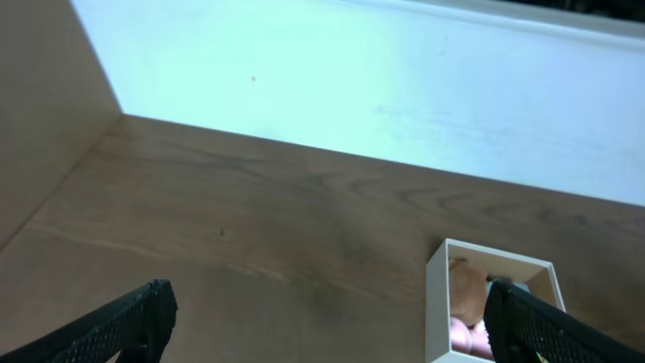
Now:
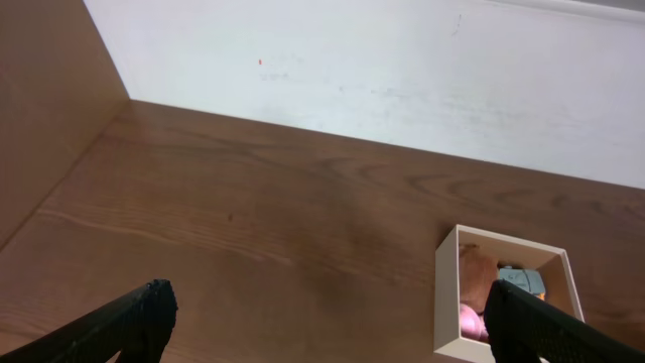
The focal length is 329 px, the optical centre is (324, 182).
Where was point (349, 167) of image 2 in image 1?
[340, 182]
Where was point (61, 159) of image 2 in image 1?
[52, 174]
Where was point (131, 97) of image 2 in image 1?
[124, 111]
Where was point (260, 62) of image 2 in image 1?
[253, 78]
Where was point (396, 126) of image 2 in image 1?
[386, 142]
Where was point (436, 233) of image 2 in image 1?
[427, 247]
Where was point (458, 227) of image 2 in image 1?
[447, 241]
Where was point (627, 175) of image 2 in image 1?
[609, 190]
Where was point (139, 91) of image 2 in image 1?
[132, 105]
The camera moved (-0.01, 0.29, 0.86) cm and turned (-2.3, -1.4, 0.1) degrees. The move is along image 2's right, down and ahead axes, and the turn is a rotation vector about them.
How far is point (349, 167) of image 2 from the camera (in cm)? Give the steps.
Match in image 1: (340, 182)
Lens distortion: small
Corrected for the turn = (340, 182) rotated by (2.3, 1.4, -0.1) degrees = (348, 169)
Parallax in y = 169 - 167 = 2 px, too small to triangulate
Depth ≈ 74.7 cm
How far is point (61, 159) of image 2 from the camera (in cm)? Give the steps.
Match in image 1: (52, 174)
Lens distortion: small
Corrected for the turn = (52, 174) rotated by (2.3, 1.4, -0.1) degrees = (65, 162)
Parallax in x = 65 - 61 = 4 px, too small to triangulate
Depth ≈ 65.3 cm
